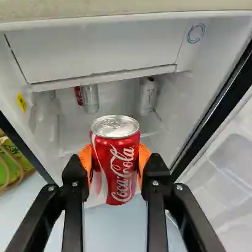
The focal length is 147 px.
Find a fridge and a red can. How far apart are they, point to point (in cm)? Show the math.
Fridge: at (96, 2), depth: about 16.3 cm
Red can: at (122, 171), depth: about 16.4 cm
Gap across the image: about 19.0 cm
Depth gap = 16.4 - 16.3 = 0.1 cm
Straight-line distance = sqrt(gap across the image^2 + depth gap^2) = sqrt(19.0^2 + 0.1^2) = 19.0 cm
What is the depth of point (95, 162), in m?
0.171
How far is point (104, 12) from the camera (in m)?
0.171
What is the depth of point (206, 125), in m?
0.378
